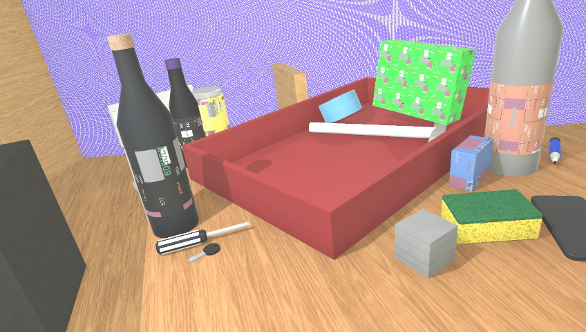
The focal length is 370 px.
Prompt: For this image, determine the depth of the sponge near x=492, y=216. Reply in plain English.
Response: The depth is 473 millimeters.

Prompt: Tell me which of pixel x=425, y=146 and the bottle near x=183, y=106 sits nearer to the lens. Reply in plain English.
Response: That's pixel x=425, y=146.

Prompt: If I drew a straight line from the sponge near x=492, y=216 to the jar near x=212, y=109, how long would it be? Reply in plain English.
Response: Roughly 670 millimeters in a straight line.

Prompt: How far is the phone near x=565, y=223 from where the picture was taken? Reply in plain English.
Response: Its depth is about 489 millimeters.

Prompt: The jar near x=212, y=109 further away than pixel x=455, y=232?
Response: yes

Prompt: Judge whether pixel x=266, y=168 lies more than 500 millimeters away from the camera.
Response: yes

